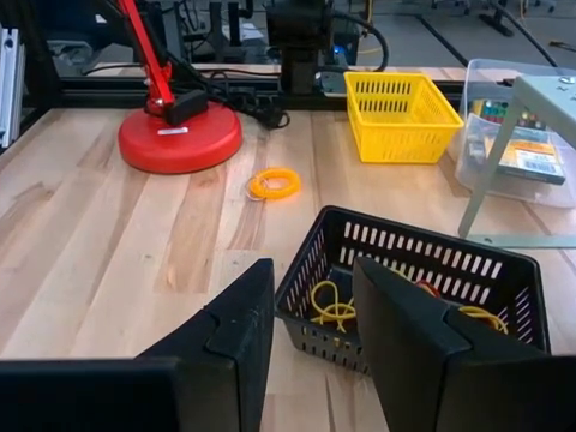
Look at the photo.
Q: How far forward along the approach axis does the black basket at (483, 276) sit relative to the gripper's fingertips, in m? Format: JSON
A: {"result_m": 0.15}
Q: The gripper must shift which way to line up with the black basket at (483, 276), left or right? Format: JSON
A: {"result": "right"}
